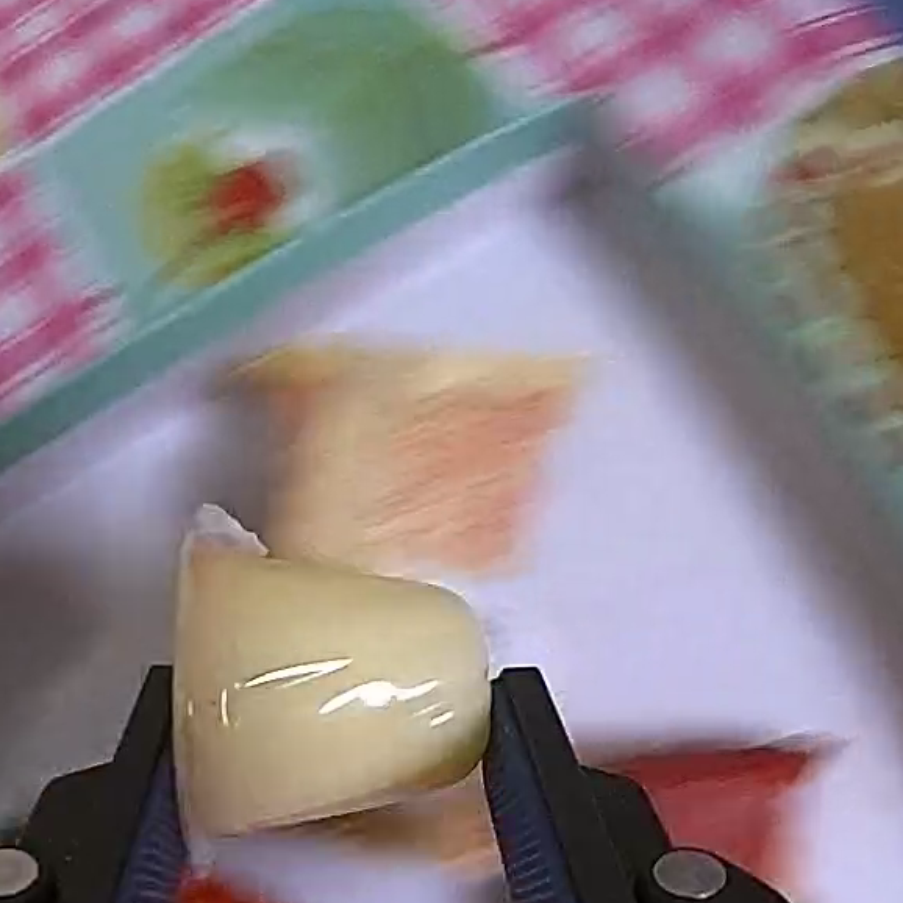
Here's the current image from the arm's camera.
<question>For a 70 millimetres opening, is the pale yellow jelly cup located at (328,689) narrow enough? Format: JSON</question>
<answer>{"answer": true}</answer>
